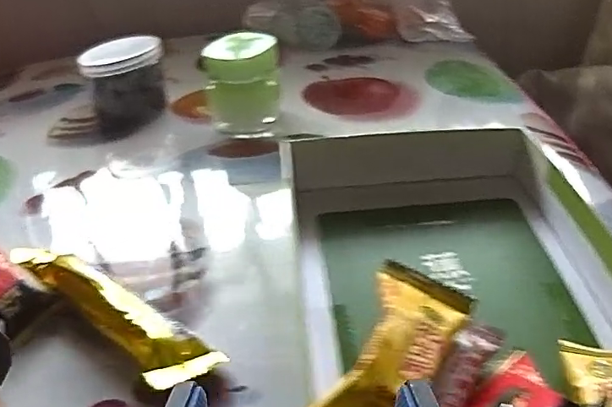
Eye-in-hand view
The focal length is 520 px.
Query: Give me the depth of the green-lidded jar. I need it in cm.
Result: The distance between the lens and the green-lidded jar is 34.3 cm.
Query: How wide do my fingers need to spread to hold the green-lidded jar (cm)?
Result: The green-lidded jar is roughly 5.2 cm across.
